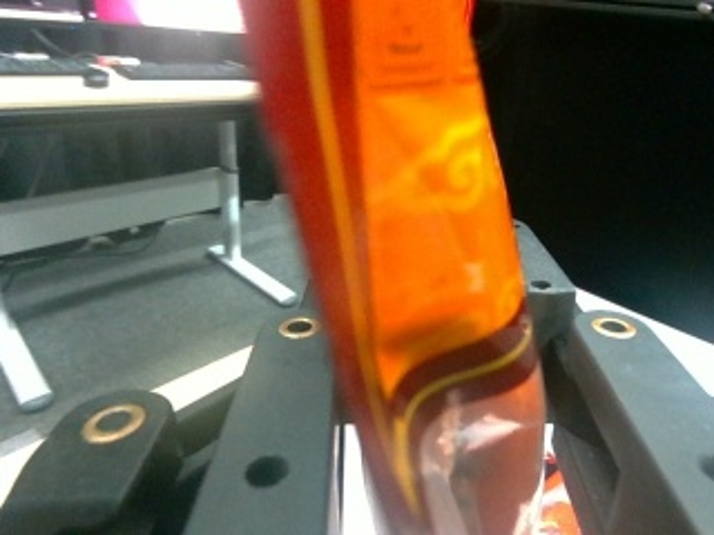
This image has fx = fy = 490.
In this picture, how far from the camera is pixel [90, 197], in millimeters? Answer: 1545
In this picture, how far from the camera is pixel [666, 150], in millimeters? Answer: 910
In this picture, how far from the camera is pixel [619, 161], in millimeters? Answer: 984
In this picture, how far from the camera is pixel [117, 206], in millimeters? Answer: 1616
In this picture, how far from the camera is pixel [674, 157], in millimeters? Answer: 899
